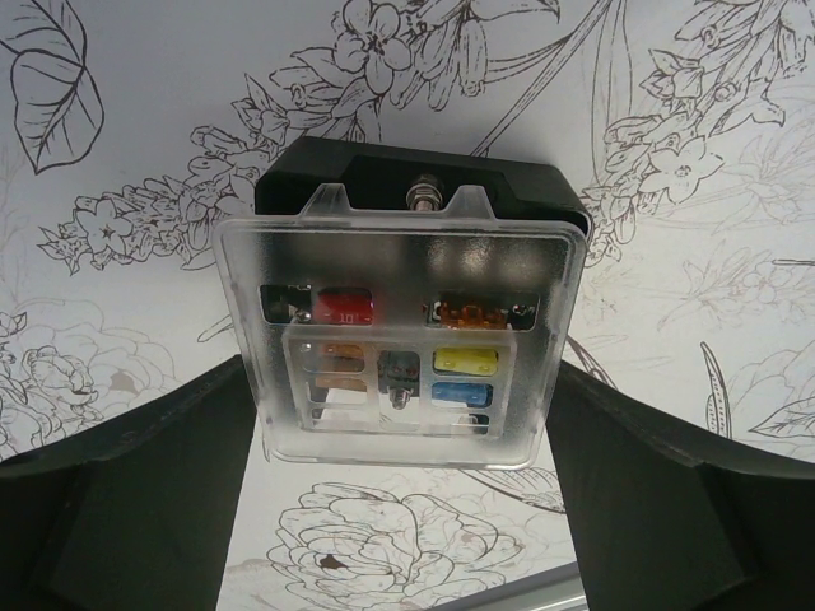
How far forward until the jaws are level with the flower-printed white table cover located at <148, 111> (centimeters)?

5.5 centimeters

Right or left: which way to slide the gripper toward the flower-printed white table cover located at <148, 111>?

left

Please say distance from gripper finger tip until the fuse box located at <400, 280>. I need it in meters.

0.043 meters

